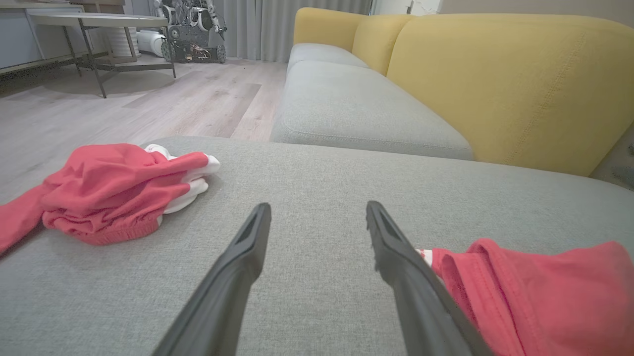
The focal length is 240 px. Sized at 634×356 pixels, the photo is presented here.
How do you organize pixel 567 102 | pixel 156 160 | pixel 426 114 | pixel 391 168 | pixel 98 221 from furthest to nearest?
pixel 426 114
pixel 567 102
pixel 391 168
pixel 156 160
pixel 98 221

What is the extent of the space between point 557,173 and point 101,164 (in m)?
0.76

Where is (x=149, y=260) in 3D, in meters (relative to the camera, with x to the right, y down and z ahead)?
(-0.151, 0.065, 0.213)

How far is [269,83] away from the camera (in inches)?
94.13

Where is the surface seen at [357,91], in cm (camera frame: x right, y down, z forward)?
(14.6, -34.9, 86.6)

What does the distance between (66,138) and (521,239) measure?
5.452 feet

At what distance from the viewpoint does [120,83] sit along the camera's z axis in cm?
181.6

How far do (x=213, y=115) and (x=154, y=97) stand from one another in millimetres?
552

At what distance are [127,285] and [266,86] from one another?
2.32 m

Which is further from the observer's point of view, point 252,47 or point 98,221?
point 252,47

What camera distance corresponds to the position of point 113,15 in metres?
1.66

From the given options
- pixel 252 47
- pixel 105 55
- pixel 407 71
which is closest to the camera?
pixel 407 71

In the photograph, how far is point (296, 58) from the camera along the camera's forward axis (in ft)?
5.62

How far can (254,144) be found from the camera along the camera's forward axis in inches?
17.32

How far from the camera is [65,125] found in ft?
3.88

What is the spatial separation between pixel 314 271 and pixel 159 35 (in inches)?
140.13

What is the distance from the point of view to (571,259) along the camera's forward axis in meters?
0.19

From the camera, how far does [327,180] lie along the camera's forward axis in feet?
1.12

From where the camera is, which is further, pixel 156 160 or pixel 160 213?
pixel 156 160

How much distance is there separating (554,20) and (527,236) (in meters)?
0.62

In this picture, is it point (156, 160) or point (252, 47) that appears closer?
point (156, 160)

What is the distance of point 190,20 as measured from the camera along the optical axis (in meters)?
2.76

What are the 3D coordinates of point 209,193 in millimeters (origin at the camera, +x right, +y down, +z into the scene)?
(-133, 6, 296)
